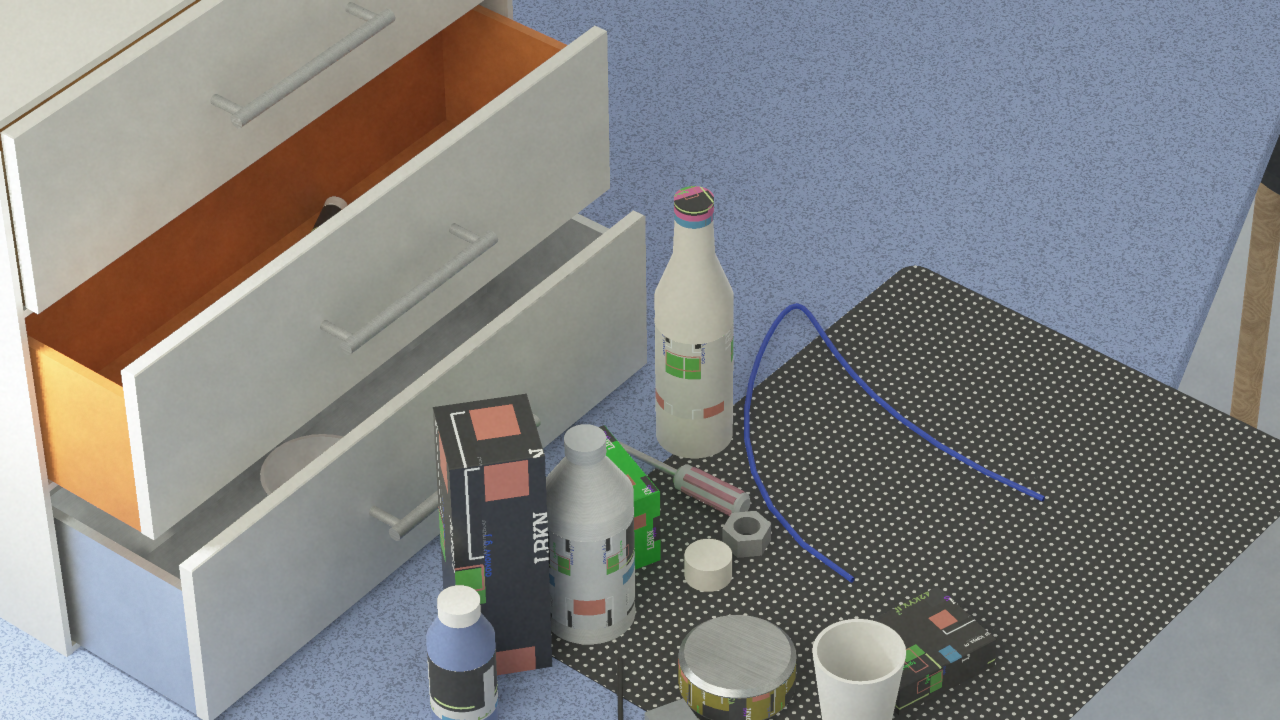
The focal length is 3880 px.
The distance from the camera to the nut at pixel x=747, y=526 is 2.93 m.
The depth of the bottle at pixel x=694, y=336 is 2.92 m.
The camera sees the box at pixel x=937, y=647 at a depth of 2.80 m.
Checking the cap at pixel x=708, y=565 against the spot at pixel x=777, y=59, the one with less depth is the cap at pixel x=708, y=565.
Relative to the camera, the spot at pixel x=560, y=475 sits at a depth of 2.77 m.
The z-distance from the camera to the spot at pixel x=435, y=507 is 2.84 m.
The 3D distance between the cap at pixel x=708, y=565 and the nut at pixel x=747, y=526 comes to 0.07 m.
